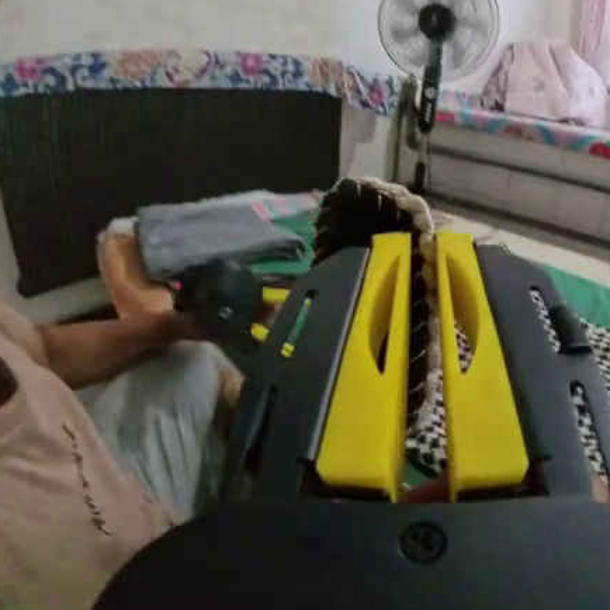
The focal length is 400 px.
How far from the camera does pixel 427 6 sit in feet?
4.27

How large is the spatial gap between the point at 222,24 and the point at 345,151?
0.90 metres

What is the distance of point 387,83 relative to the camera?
1.84 metres

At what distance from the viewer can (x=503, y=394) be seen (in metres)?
0.07

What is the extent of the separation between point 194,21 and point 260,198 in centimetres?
76.9

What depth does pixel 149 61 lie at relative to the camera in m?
1.23

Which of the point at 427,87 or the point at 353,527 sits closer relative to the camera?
the point at 353,527

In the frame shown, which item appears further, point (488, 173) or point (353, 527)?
point (488, 173)

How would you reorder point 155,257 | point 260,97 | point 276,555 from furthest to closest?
1. point 260,97
2. point 155,257
3. point 276,555

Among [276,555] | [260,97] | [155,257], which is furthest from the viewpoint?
[260,97]

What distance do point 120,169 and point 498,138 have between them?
1.70m

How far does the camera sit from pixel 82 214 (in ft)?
4.32

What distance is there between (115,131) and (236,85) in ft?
1.63

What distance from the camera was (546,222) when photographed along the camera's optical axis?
5.439 ft

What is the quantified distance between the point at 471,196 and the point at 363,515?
217.5 centimetres

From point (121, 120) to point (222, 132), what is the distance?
0.40 metres

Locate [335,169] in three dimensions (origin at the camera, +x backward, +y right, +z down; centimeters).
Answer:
(-186.6, 12.8, -65.6)

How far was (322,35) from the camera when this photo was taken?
1.63 m

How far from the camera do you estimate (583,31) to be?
7.830ft

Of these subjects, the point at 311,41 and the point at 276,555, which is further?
the point at 311,41

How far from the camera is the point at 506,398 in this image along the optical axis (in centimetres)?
6.7

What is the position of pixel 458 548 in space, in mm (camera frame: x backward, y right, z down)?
(-46, 18, 34)

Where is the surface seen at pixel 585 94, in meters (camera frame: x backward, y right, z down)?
(-2.147, 2.026, -1.575)
